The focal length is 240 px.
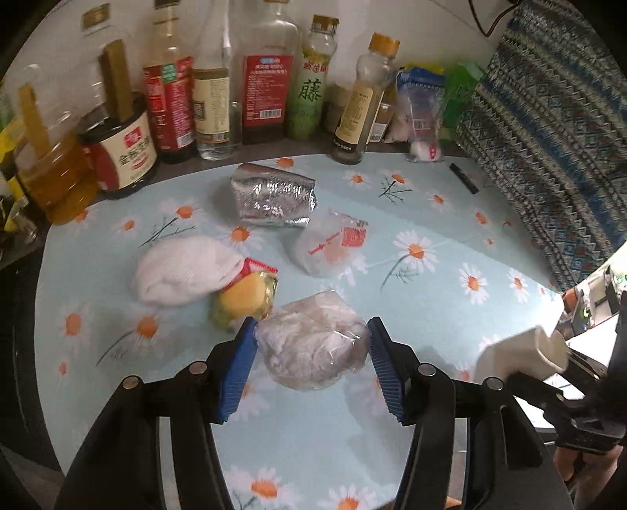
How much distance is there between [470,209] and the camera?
35.6cm

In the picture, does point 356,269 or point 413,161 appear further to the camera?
point 413,161

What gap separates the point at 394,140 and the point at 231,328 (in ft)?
1.346

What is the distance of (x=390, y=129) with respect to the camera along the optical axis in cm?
38.0

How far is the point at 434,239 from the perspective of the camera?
11.62 inches

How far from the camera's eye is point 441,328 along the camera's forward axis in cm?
23.2

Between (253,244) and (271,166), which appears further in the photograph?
(271,166)

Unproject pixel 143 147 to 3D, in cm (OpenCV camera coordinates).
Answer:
(-20.7, -13.8, 21.4)

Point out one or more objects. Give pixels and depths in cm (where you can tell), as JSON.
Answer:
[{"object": "daisy-print tablecloth", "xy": [431, 297], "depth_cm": 24.8}, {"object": "crumpled clear plastic wad", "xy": [311, 345]}]

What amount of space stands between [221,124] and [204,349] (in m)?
0.246

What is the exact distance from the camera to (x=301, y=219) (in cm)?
25.0

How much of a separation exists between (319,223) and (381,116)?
276mm

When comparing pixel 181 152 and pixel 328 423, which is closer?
pixel 328 423

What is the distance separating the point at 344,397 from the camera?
7.20 inches

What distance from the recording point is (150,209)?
0.236 meters

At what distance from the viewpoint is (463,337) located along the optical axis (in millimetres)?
231

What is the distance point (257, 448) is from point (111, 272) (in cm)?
22.2

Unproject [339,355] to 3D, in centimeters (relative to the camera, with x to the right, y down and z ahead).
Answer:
(1.1, 4.2, 10.2)
